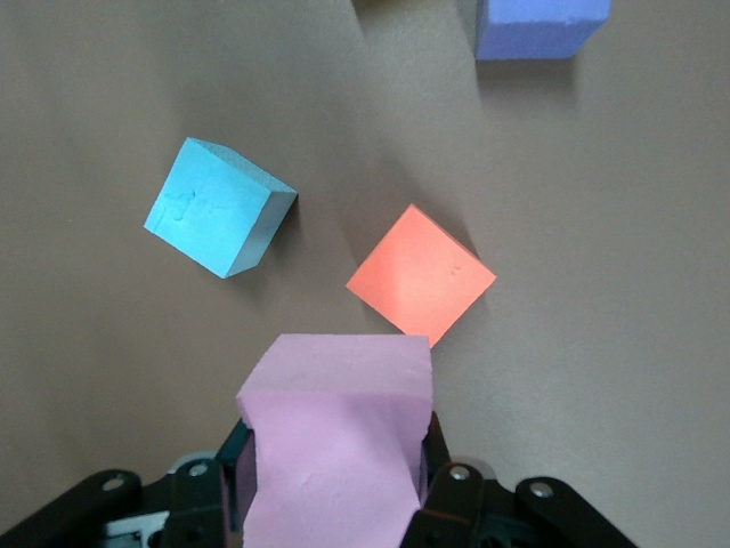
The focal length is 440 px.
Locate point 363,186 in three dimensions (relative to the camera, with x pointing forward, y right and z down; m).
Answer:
(0.303, -0.004, -0.063)

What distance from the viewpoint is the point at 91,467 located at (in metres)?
0.37

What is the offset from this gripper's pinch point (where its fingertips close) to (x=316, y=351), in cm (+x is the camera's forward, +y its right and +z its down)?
(0.4, -0.9, -3.5)

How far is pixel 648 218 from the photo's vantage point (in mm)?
285

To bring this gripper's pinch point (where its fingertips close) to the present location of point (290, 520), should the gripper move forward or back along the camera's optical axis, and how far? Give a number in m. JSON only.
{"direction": "back", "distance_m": 0.023}

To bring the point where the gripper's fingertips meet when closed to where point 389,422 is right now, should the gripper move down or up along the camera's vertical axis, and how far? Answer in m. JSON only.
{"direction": "up", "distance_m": 0.018}

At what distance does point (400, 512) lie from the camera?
0.14 metres

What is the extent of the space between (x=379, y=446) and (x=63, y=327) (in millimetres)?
328

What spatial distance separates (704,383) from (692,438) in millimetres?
42

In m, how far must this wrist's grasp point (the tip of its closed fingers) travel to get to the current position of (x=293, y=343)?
0.04

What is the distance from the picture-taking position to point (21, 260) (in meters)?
0.34

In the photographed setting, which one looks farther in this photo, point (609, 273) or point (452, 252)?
point (609, 273)

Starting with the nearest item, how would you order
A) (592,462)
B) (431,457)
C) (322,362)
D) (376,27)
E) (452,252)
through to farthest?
(431,457), (322,362), (452,252), (376,27), (592,462)

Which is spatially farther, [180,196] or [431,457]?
[180,196]

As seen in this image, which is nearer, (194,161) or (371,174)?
(194,161)

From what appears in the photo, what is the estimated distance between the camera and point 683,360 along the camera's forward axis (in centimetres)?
29.8

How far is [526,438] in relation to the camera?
1.055 ft

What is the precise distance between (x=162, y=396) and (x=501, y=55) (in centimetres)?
34.7

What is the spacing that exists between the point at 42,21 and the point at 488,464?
1.482 feet

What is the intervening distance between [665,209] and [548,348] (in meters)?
0.12

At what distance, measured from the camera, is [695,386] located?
30.0 cm

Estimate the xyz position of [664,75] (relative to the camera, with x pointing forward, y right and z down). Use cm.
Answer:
(27.0, 18.2, -12.5)

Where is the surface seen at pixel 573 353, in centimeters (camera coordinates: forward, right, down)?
(30.6, 14.2, 5.2)

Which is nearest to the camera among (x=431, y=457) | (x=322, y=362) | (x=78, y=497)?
(x=78, y=497)

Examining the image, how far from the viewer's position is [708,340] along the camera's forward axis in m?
0.29

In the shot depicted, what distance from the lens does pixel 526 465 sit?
12.80 inches

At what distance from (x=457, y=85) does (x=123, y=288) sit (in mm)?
285
